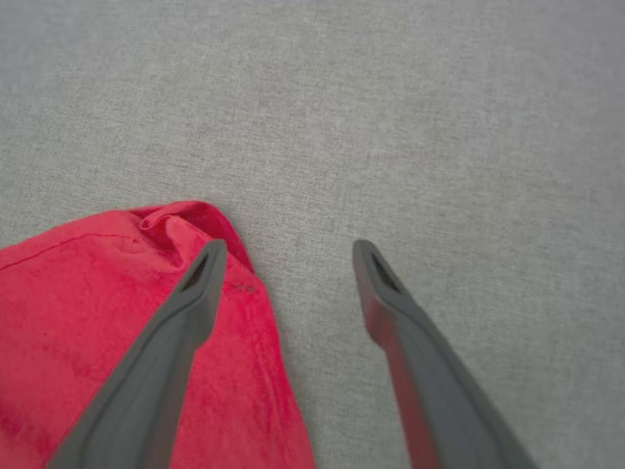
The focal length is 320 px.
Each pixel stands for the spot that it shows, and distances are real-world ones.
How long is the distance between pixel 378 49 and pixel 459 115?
70 millimetres

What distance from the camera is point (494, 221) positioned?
0.186 meters

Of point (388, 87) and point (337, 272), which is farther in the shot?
point (388, 87)

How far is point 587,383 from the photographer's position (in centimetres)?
17.0

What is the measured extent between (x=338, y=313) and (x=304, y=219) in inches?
2.23

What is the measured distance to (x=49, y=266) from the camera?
0.599ft

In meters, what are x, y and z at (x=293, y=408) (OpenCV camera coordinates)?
(-0.010, 0.091, 0.166)

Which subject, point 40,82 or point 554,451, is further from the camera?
point 40,82

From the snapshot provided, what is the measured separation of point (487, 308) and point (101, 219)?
225 millimetres

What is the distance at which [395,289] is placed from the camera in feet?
0.286

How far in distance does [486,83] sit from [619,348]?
0.167 meters

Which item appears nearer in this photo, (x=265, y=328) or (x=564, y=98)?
(x=265, y=328)

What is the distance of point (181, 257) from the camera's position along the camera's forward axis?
16.8cm

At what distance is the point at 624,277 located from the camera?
180 mm

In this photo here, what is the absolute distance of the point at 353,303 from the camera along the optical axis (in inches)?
6.97

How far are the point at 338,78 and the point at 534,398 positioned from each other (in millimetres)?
214

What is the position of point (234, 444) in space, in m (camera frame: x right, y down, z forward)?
(-0.040, 0.110, 0.162)

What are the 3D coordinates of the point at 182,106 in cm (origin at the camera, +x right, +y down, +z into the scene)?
(-8.7, -8.6, 20.5)

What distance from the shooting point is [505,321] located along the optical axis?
0.176 m

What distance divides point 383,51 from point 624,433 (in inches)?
10.06

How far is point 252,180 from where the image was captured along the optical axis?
0.628ft
